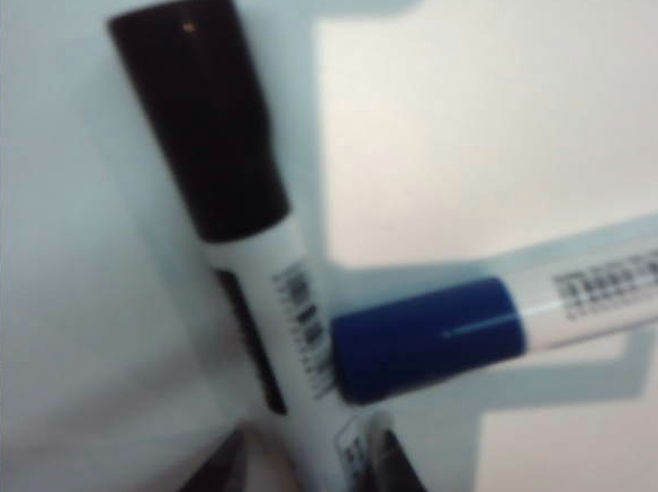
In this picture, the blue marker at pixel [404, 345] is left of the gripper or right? Easy: right.
